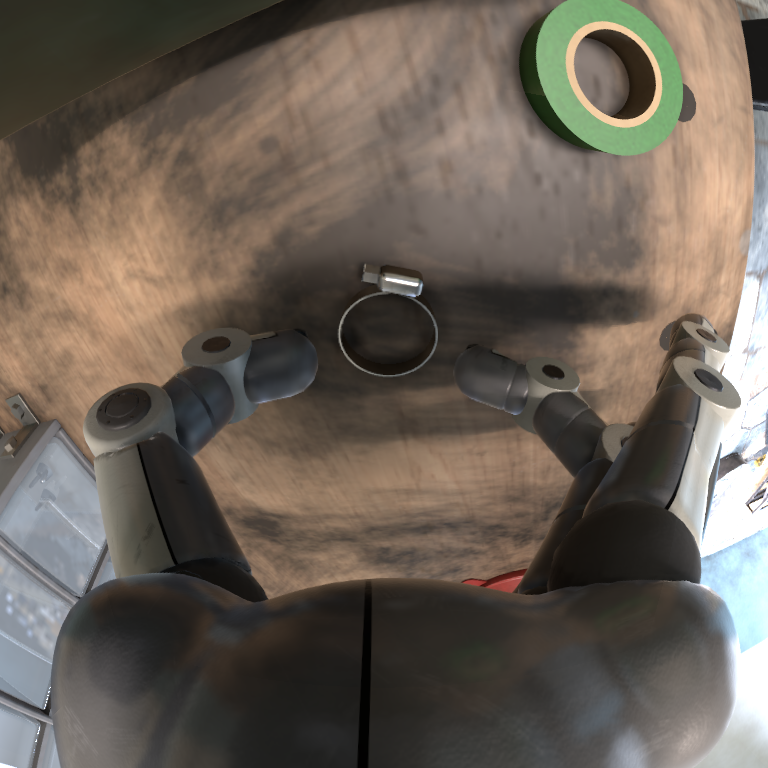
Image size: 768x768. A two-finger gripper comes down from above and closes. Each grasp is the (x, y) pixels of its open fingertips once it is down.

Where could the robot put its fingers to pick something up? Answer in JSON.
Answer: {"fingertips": [[318, 380], [484, 327]]}

